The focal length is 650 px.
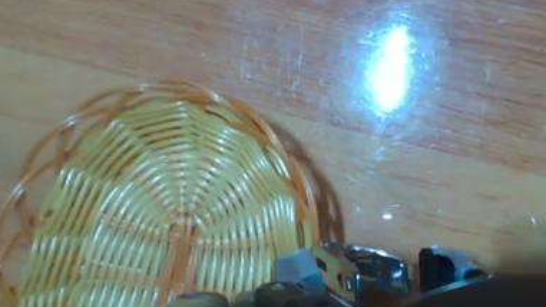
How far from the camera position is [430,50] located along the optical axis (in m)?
0.27

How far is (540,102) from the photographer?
26.3cm

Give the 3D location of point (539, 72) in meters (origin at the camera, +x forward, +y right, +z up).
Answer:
(0.263, 0.107, 0.033)

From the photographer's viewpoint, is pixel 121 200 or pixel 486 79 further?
pixel 121 200

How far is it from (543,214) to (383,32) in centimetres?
9.8

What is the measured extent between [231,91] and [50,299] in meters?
0.12

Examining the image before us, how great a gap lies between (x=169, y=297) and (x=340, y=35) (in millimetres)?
139

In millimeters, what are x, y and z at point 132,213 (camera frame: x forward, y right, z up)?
(294, -64, -27)

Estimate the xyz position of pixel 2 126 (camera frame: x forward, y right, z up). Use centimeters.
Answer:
(32.5, -13.7, 1.3)

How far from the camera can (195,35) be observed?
0.30m

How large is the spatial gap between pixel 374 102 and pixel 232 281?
0.10 meters

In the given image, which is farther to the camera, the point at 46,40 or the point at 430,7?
the point at 46,40

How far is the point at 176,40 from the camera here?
30.2cm

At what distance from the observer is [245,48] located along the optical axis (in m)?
0.29

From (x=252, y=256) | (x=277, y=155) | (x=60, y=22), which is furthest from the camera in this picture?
(x=60, y=22)

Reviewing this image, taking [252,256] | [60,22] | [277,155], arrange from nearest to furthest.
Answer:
1. [277,155]
2. [252,256]
3. [60,22]

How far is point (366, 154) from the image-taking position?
0.28 meters

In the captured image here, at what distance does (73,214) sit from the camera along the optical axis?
0.29 metres

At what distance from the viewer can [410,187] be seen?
0.903ft

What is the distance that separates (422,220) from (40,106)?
19.0cm

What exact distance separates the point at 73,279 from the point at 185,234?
0.185ft

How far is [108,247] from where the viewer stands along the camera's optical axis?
11.66 inches
